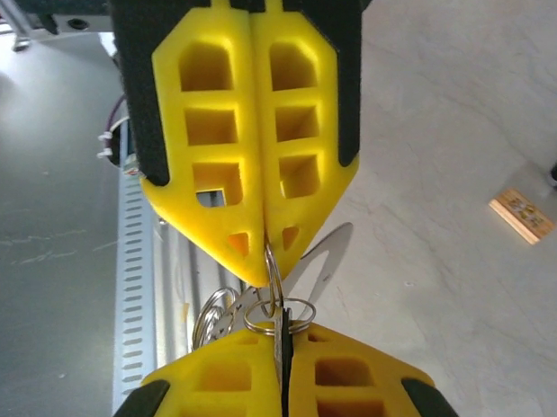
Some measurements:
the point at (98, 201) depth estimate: 426 millimeters
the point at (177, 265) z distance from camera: 383 millimeters
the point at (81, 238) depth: 403 millimeters
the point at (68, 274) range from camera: 383 millimeters
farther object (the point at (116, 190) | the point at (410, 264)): The point at (116, 190)
